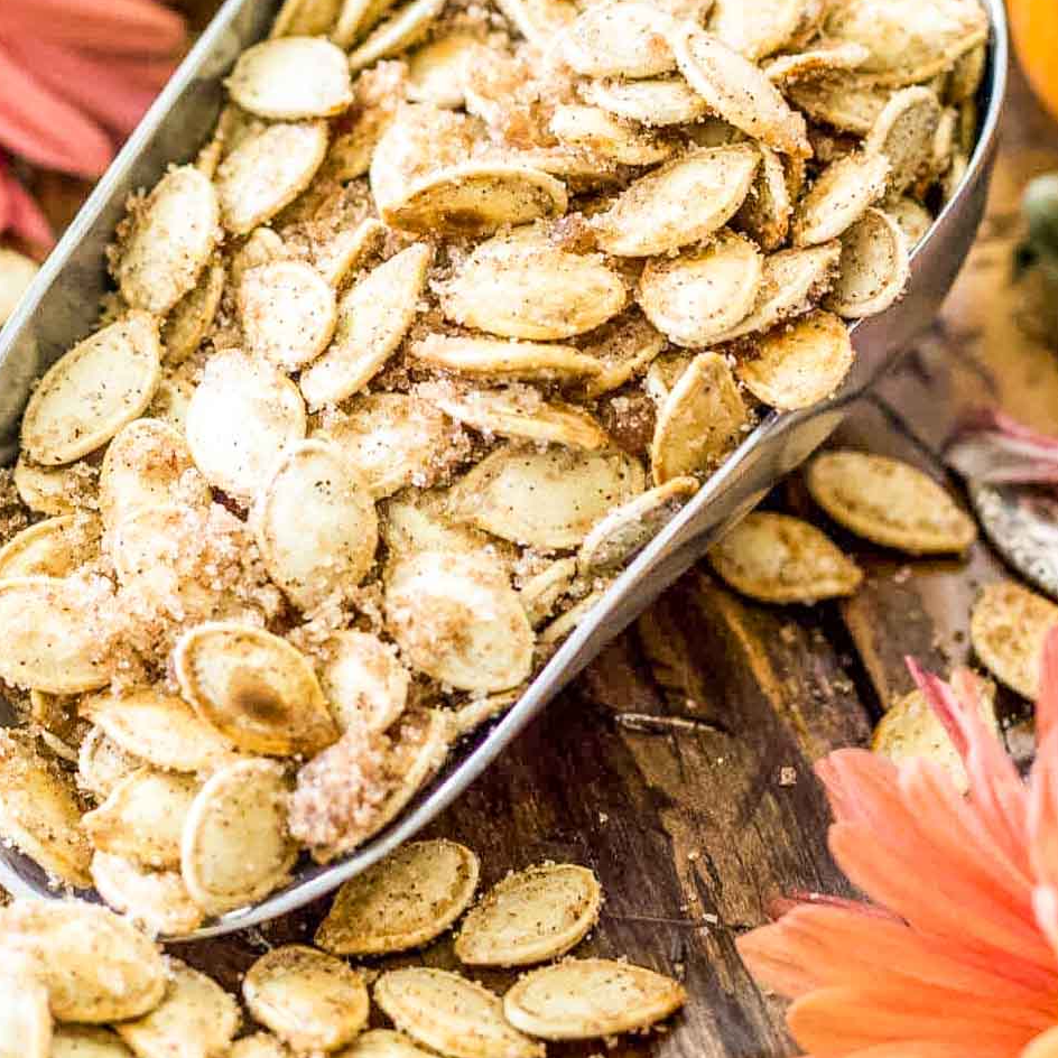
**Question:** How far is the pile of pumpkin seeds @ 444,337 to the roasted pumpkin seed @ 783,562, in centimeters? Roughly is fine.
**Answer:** 6 cm

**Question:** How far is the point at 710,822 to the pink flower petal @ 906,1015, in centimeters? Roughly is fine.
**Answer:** 4 cm

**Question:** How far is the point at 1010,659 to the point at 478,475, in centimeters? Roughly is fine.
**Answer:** 7 cm

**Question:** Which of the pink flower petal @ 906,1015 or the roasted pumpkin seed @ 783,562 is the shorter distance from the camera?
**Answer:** the pink flower petal

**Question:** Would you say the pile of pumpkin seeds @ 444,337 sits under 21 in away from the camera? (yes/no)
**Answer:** yes

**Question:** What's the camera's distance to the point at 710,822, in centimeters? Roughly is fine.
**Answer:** 35 cm

